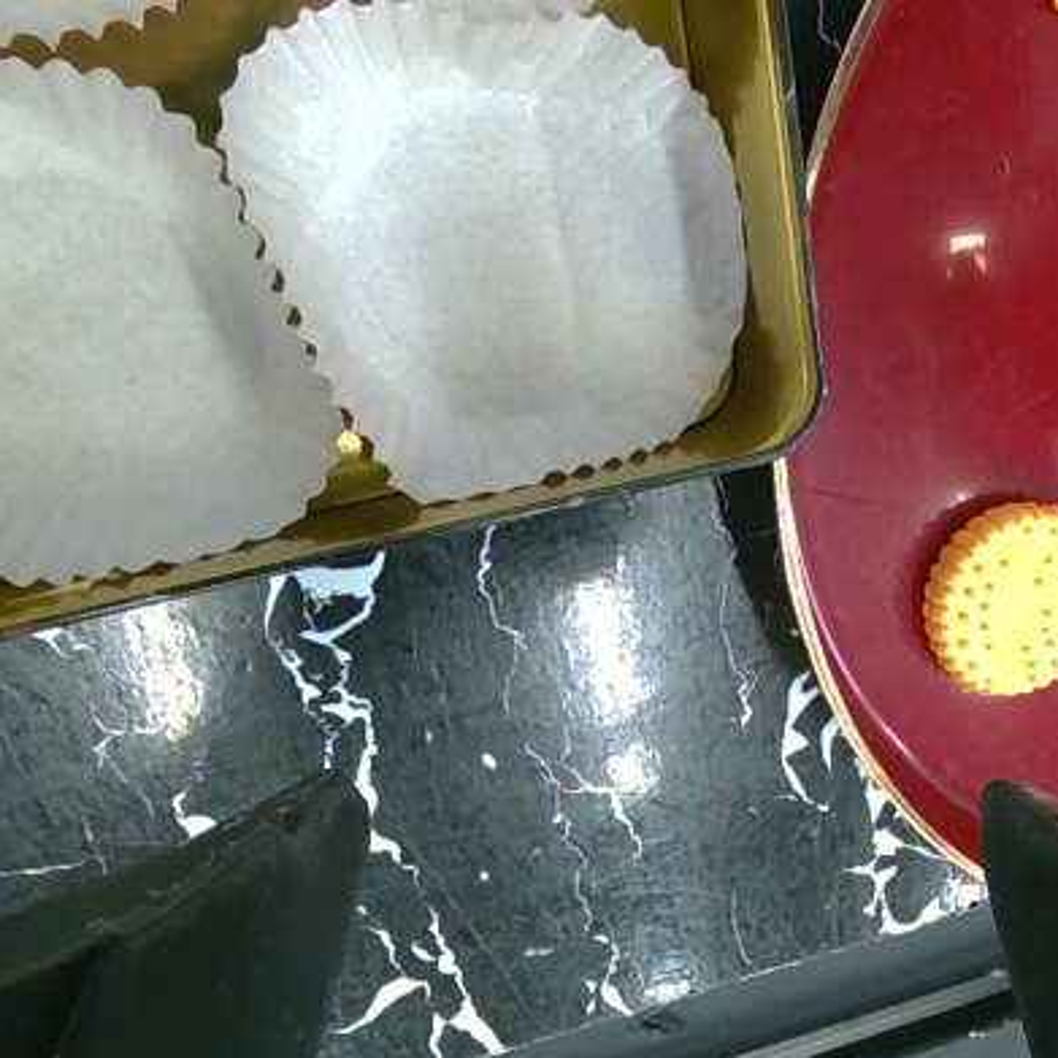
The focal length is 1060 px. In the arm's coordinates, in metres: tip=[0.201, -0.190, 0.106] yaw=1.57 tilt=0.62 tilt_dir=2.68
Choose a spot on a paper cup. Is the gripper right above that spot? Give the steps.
Paper cup: at (71, 391)
Going straight down, the gripper lands at: (548, 613)
Gap right in the picture ≈ -0.087 m
Gap up in the picture ≈ 0.051 m
Picture right, in the arm's axes = (cos(yaw), sin(yaw)) = (cos(1.57), sin(1.57)) = (0.001, 1.000)
Picture up, in the arm's axes = (-sin(yaw), cos(yaw)) = (-1.000, 0.001)
Move = gap right × picture right + gap up × picture up = -0.087 × (0.001, 1.000) + 0.051 × (-1.000, 0.001) = (-0.051, -0.087) m
Goal = tip + move = (0.201, -0.190) + (-0.051, -0.087) = (0.150, -0.277) m
Length of the move = √((-0.051)² + (-0.087)²) = 0.101 m
Lined up (within 0.02 m)? 0.101 ≥ 0.02, so no
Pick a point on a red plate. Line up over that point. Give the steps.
Red plate: at (1040, 209)
Going straight down, the gripper lands at: (548, 613)
Gap right in the picture ≈ 0.113 m
Gap up in the picture ≈ 0.089 m
Picture right, in the arm's axes = (cos(yaw), sin(yaw)) = (cos(1.57), sin(1.57)) = (0.001, 1.000)
Picture up, in the arm's axes = (-sin(yaw), cos(yaw)) = (-1.000, 0.001)
Move = gap right × picture right + gap up × picture up = 0.113 × (0.001, 1.000) + 0.089 × (-1.000, 0.001) = (-0.089, 0.113) m
Goal = tip + move = (0.201, -0.190) + (-0.089, 0.113) = (0.112, -0.077) m
Length of the move = √((-0.089)² + 0.113²) = 0.144 m
Already lined up (within 0.02 m)? 0.144 ≥ 0.02, so no
